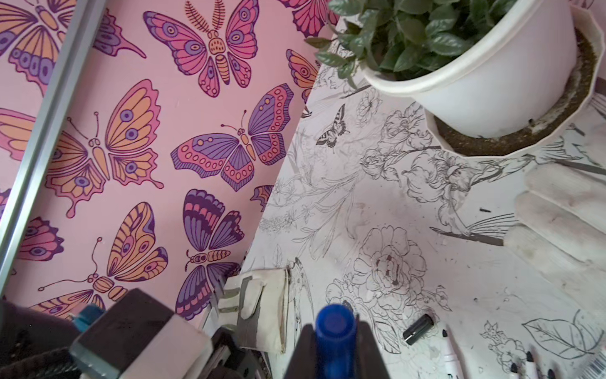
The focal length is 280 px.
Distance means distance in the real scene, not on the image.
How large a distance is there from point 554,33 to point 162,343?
11.72 inches

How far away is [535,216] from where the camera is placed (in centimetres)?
22.1

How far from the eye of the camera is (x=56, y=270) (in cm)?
59.3

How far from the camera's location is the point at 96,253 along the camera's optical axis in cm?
61.2

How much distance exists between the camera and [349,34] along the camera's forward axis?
0.237 metres

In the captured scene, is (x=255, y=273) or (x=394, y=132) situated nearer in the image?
(x=394, y=132)

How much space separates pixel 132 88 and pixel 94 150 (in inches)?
4.91

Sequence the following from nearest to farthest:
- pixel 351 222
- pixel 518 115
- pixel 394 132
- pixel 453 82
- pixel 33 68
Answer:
pixel 453 82 < pixel 518 115 < pixel 394 132 < pixel 351 222 < pixel 33 68

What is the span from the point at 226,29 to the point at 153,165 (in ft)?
0.963

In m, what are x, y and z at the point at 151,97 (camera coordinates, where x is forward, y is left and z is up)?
(0.563, 0.282, 0.164)

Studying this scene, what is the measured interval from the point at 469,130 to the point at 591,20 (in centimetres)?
12.5

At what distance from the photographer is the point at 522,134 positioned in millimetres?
249

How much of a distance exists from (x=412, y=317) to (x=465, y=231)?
0.107 meters

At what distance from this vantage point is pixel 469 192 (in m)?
0.284

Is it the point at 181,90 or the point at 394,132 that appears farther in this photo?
the point at 181,90

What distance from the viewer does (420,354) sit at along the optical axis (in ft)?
0.945

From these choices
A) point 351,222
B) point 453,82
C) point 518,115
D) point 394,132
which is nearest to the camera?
point 453,82

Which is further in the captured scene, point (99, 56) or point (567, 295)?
point (99, 56)

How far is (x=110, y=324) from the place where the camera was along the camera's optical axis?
13.3 centimetres

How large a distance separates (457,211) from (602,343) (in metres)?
0.143

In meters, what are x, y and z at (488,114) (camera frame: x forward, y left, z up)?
(0.233, -0.167, 0.063)

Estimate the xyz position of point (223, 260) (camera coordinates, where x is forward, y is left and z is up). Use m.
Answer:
(0.741, 0.194, -0.165)

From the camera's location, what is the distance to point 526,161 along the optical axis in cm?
24.6
